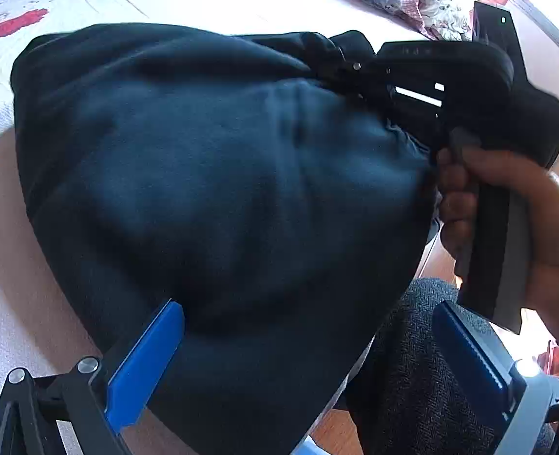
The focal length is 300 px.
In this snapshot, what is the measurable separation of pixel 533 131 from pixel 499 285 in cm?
8.0

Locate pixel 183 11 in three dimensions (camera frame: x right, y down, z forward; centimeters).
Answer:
(-13.4, -28.1, 30.8)

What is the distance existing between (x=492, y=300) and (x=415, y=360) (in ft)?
0.336

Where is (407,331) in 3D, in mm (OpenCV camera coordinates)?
(101, 85, 217)

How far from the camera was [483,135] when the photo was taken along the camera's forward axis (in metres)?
0.132

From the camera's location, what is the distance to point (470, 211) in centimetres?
13.8

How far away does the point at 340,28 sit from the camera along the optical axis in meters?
0.440

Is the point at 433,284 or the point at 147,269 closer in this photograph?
the point at 147,269

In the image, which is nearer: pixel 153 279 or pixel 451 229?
pixel 153 279

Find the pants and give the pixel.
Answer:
[209, 196]

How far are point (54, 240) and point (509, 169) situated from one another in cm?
22.3

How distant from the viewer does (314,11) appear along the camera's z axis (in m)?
0.449

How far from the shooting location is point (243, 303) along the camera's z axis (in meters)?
0.123

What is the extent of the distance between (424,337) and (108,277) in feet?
0.707

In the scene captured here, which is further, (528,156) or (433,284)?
(433,284)

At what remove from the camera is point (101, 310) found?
0.109 m

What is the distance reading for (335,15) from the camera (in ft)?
1.558

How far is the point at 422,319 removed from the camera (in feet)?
0.713
